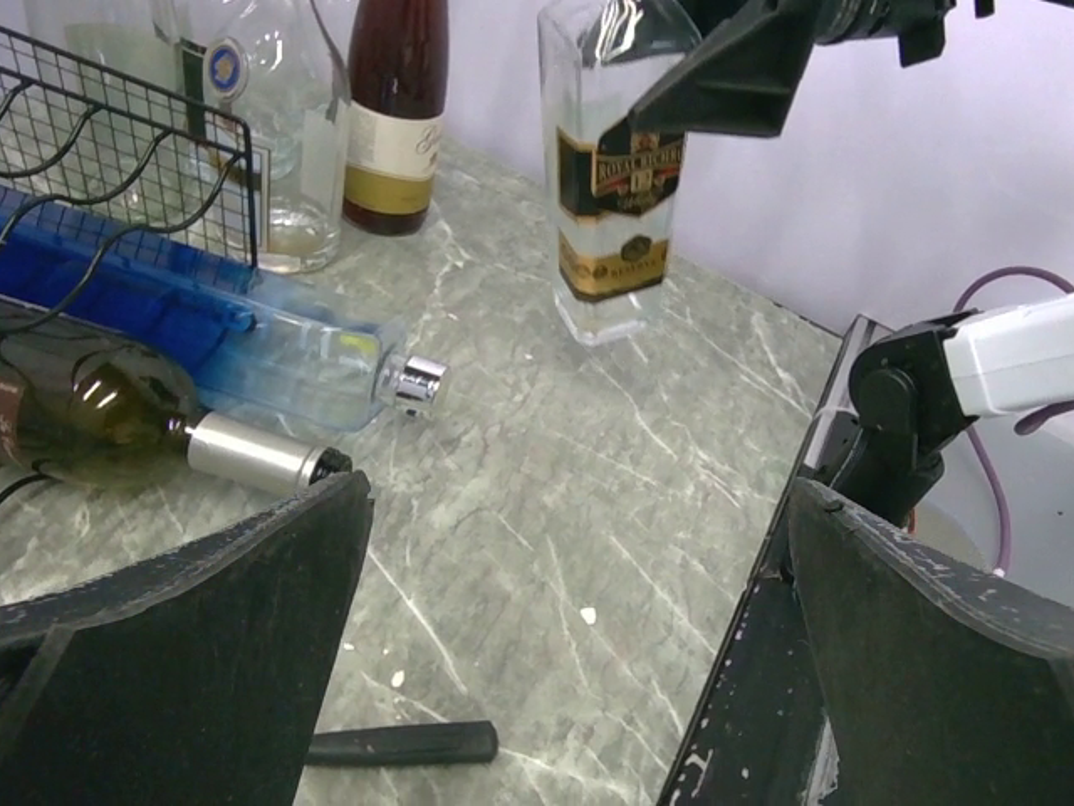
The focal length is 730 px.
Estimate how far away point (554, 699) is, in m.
0.36
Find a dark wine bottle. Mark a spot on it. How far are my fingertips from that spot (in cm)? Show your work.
Where the fingertips would meet: at (577, 493), depth: about 14.9 cm
Dark wine bottle: at (57, 398), depth: about 31.4 cm
Ahead = object depth - fingertip depth = 31.4 - 14.9 = 16.5 cm
Right of the fingertips: about -23.5 cm
Down from the fingertips: about -2.1 cm
Straight-line distance = sqrt(ahead^2 + right^2 + down^2) = sqrt(16.5^2 + (-23.5)^2 + (-2.1)^2) = 28.8 cm
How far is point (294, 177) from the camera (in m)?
0.48
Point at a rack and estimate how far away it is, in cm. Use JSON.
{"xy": [83, 121], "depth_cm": 39.1}
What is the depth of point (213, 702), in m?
0.09
